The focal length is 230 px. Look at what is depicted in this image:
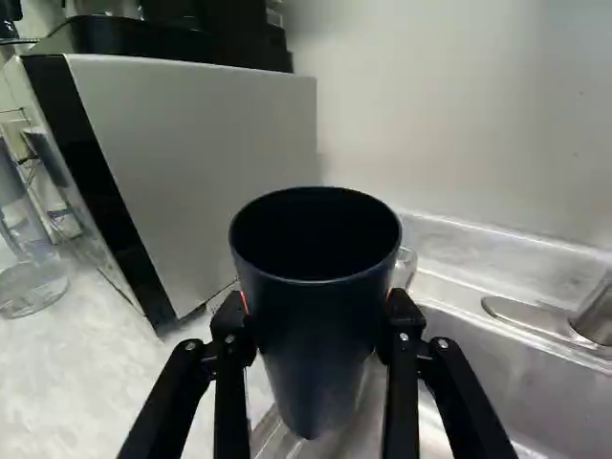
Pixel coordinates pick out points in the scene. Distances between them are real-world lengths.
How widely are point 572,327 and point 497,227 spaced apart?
0.173 meters

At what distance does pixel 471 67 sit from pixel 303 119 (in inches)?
10.56

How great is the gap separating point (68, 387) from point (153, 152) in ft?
0.996

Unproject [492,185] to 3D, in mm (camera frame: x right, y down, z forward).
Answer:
(298, -91, 381)

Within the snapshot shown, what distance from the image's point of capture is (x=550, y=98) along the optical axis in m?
0.303

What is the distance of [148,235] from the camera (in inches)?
9.69

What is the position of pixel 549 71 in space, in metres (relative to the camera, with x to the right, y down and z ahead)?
(0.315, -0.227, 0.293)

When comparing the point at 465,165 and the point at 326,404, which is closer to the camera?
the point at 326,404

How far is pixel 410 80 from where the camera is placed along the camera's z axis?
38.4cm

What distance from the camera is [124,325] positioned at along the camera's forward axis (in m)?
0.346

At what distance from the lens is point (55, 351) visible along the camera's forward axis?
306mm

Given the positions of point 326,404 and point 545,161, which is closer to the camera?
point 326,404

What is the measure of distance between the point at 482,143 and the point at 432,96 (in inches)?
4.45

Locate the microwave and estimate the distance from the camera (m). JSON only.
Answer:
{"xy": [205, 162], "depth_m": 0.277}

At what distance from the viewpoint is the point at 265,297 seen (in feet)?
0.292

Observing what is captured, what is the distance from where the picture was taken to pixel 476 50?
0.325 metres

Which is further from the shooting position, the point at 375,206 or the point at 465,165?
the point at 465,165

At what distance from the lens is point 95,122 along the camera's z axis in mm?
185
